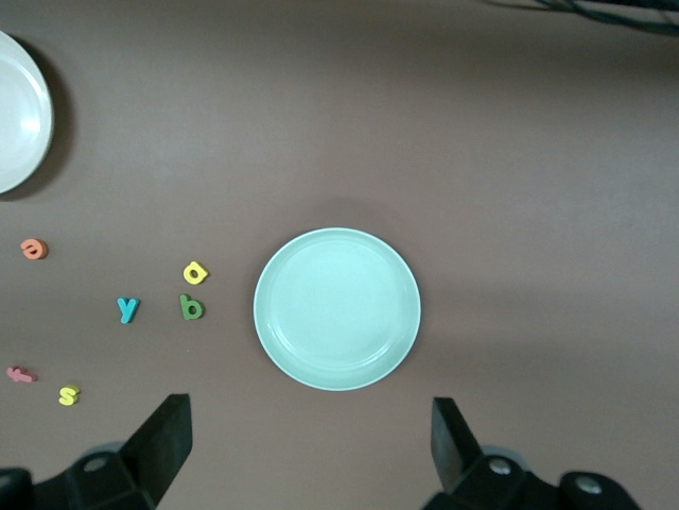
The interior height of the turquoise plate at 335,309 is 1.6 centimeters.
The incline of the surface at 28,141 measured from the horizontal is 13 deg.
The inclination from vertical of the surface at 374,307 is 88 deg.
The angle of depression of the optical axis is 83 deg.
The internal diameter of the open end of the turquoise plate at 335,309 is 18.9 centimeters.
